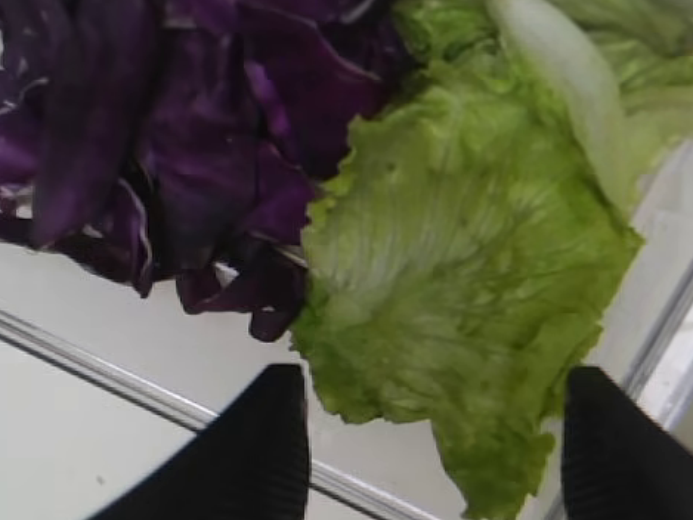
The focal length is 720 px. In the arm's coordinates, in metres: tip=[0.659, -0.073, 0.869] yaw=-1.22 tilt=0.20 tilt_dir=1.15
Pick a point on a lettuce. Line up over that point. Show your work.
Lettuce: pixel (463, 247)
Where the gripper would land: (470, 299)
Error right in the image ≈ -0.003 m
Error up in the image ≈ 0.013 m
Image right, in the arm's axes = (cos(yaw), sin(yaw)) = (cos(-1.22), sin(-1.22)) = (0.344, -0.939)
Image up, in the arm's axes = (-sin(yaw), cos(yaw)) = (0.939, 0.344)
Move = error right × image right + error up × image up = -0.003 × (0.344, -0.939) + 0.013 × (0.939, 0.344) = (0.011, 0.007) m
New position = tip + move = (0.659, -0.073) + (0.011, 0.007) = (0.670, -0.066) m
Distance to move = √(0.011² + 0.007²) = 0.013 m
Already lined up (within 0.02 m)? 0.013 < 0.02, so yes
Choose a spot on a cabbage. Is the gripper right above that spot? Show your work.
Cabbage: pixel (154, 84)
Where the gripper would land: (470, 299)
Error right in the image ≈ -0.079 m
Error up in the image ≈ 0.051 m
Image right, in the arm's axes = (cos(yaw), sin(yaw)) = (cos(-1.22), sin(-1.22)) = (0.344, -0.939)
Image up, in the arm's axes = (-sin(yaw), cos(yaw)) = (0.939, 0.344)
Move = error right × image right + error up × image up = -0.079 × (0.344, -0.939) + 0.051 × (0.939, 0.344) = (0.021, 0.092) m
New position = tip + move = (0.659, -0.073) + (0.021, 0.092) = (0.680, 0.019) m
Distance to move = √(0.021² + 0.092²) = 0.094 m
Lined up (within 0.02 m)? 0.094 ≥ 0.02, so no
